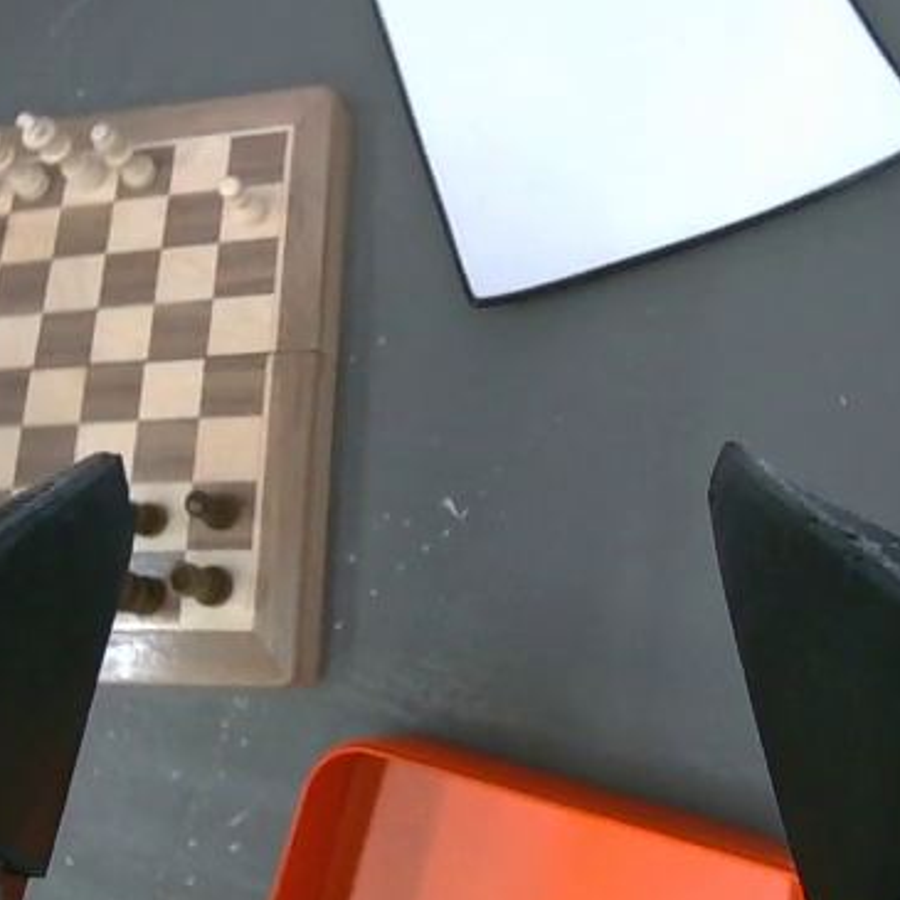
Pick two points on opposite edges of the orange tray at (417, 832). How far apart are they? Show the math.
Actual size ≈ 15.7 cm
Edge pixels: (292, 832), (736, 832)
Apparent size = 736 − 292 = 444 px
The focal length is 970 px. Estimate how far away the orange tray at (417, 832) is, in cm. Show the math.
Depth = focal length × actual size ÷ apparent size = 970 × 15.7 ÷ 444 = 34.3 cm
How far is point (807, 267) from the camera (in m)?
0.424
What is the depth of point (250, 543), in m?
0.410
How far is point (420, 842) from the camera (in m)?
0.377
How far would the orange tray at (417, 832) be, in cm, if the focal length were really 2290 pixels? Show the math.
Depth = focal length × actual size ÷ apparent size = 2290 × 15.7 ÷ 444 = 81.0 cm
